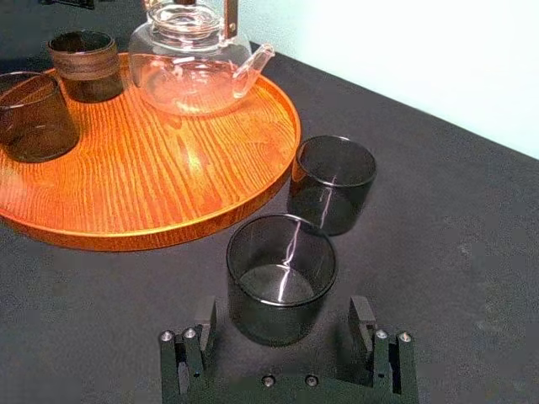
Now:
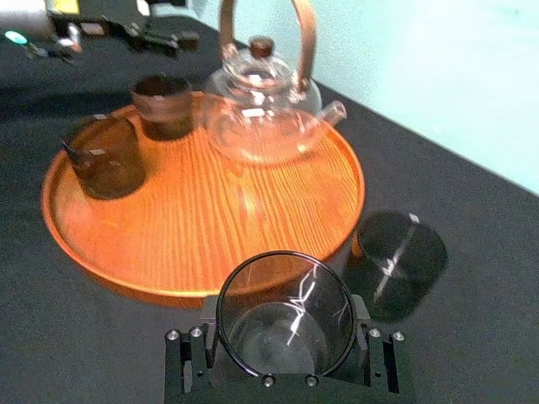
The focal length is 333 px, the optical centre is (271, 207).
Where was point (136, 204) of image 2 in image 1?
[71, 163]
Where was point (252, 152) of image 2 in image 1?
[187, 103]
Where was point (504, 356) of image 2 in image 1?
[431, 246]
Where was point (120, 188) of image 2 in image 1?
[50, 149]
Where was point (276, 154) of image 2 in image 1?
[212, 102]
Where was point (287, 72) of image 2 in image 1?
[214, 18]
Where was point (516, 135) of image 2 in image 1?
[427, 69]
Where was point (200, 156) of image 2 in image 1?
[133, 114]
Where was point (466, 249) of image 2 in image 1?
[395, 169]
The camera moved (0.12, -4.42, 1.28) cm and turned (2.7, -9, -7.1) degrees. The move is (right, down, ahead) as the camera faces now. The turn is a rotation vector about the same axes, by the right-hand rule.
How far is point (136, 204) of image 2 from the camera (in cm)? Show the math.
Same point in image 1: (71, 163)
Lens distortion: small
With the camera's turn undone = (71, 163) rotated by (-2.7, 9, 7.1) degrees = (143, 162)
Parallax in y = 162 - 204 = -42 px
Pixels from centre = 162 - 207 = -45 px
Depth = (focal length · move down - pixels from centre · move ahead) / parallax = (333 · (-4.42) - (-45) · 1.28) / (-42) = (-1471.86 - (-57.6)) / (-42) = -1414.26 / (-42) = 33.7 cm
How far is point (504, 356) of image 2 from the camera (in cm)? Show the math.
Same point in image 1: (431, 246)
Lens distortion: small
With the camera's turn undone = (431, 246) rotated by (-2.7, 9, 7.1) degrees = (495, 292)
Parallax in y = 292 - 356 = -64 px
Pixels from centre = 292 - 207 = 85 px
Depth = (focal length · move down - pixels from centre · move ahead) / parallax = (333 · (-4.42) - 85 · 1.28) / (-64) = (-1471.86 - 108.8) / (-64) = -1580.66 / (-64) = 24.7 cm
